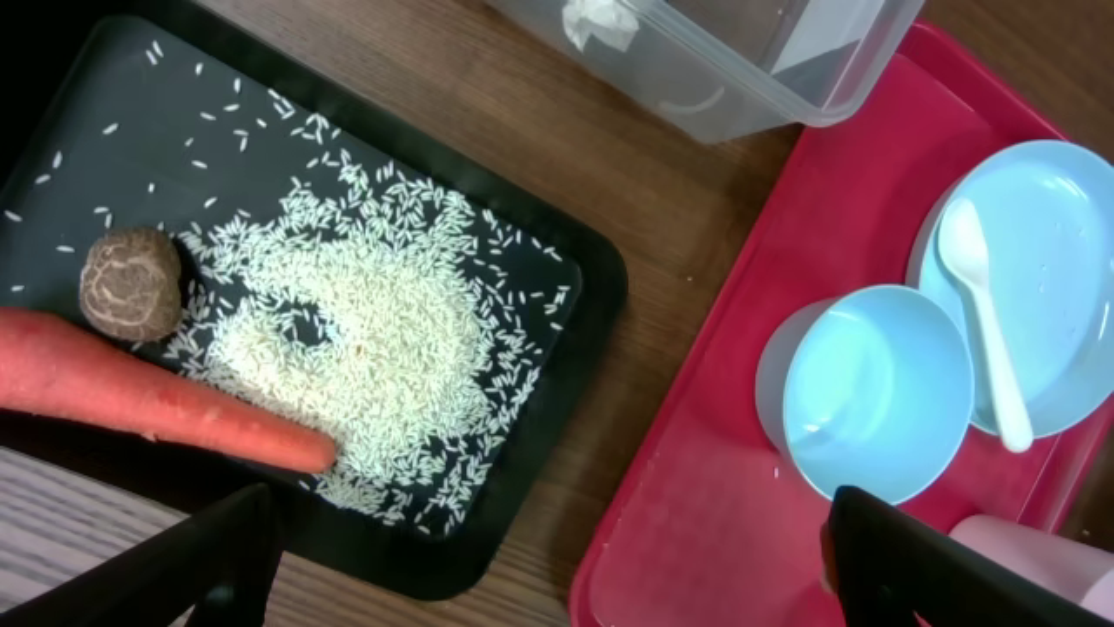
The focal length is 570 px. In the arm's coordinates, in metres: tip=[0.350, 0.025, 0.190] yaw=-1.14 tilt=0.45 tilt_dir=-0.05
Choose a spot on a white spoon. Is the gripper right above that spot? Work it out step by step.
White spoon: at (965, 255)
Where the gripper would land: (469, 358)
Error right in the picture ≈ 0.294 m
Error up in the picture ≈ 0.058 m
Picture right, in the arm's axes = (cos(yaw), sin(yaw)) = (cos(-1.14), sin(-1.14)) = (0.418, -0.909)
Picture up, in the arm's axes = (-sin(yaw), cos(yaw)) = (0.909, 0.418)
Move = error right × picture right + error up × picture up = 0.294 × (0.418, -0.909) + 0.058 × (0.909, 0.418) = (0.176, -0.243) m
New position = tip + move = (0.350, 0.025) + (0.176, -0.243) = (0.526, -0.218) m
Distance to move = √(0.176² + (-0.243)²) = 0.300 m
Lined up (within 0.02 m)? 0.300 ≥ 0.02, so no
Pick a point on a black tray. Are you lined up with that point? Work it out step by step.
Black tray: at (427, 566)
Where the gripper would land: (469, 358)
Error right in the picture ≈ -0.022 m
Error up in the picture ≈ -0.105 m
Picture right, in the arm's axes = (cos(yaw), sin(yaw)) = (cos(-1.14), sin(-1.14)) = (0.418, -0.909)
Picture up, in the arm's axes = (-sin(yaw), cos(yaw)) = (0.909, 0.418)
Move = error right × picture right + error up × picture up = -0.022 × (0.418, -0.909) + (-0.105) × (0.909, 0.418) = (-0.105, -0.024) m
New position = tip + move = (0.350, 0.025) + (-0.105, -0.024) = (0.245, 0.001) m
Distance to move = √((-0.105)² + (-0.024)²) = 0.108 m
Lined up (within 0.02 m)? 0.108 ≥ 0.02, so no
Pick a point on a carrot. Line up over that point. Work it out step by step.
Carrot: at (72, 380)
Where the gripper would land: (469, 358)
Error right in the picture ≈ -0.159 m
Error up in the picture ≈ -0.002 m
Picture right, in the arm's axes = (cos(yaw), sin(yaw)) = (cos(-1.14), sin(-1.14)) = (0.418, -0.909)
Picture up, in the arm's axes = (-sin(yaw), cos(yaw)) = (0.909, 0.418)
Move = error right × picture right + error up × picture up = -0.159 × (0.418, -0.909) + (-0.002) × (0.909, 0.418) = (-0.068, 0.144) m
New position = tip + move = (0.350, 0.025) + (-0.068, 0.144) = (0.282, 0.169) m
Distance to move = √((-0.068)² + 0.144²) = 0.159 m
Lined up to begin with (within 0.02 m)? 0.159 ≥ 0.02, so no
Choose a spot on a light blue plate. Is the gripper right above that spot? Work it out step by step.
Light blue plate: at (1038, 188)
Where the gripper would land: (469, 358)
Error right in the picture ≈ 0.364 m
Error up in the picture ≈ 0.104 m
Picture right, in the arm's axes = (cos(yaw), sin(yaw)) = (cos(-1.14), sin(-1.14)) = (0.418, -0.909)
Picture up, in the arm's axes = (-sin(yaw), cos(yaw)) = (0.909, 0.418)
Move = error right × picture right + error up × picture up = 0.364 × (0.418, -0.909) + 0.104 × (0.909, 0.418) = (0.247, -0.287) m
New position = tip + move = (0.350, 0.025) + (0.247, -0.287) = (0.597, -0.262) m
Distance to move = √(0.247² + (-0.287)²) = 0.379 m
Lined up (within 0.02 m)? 0.379 ≥ 0.02, so no
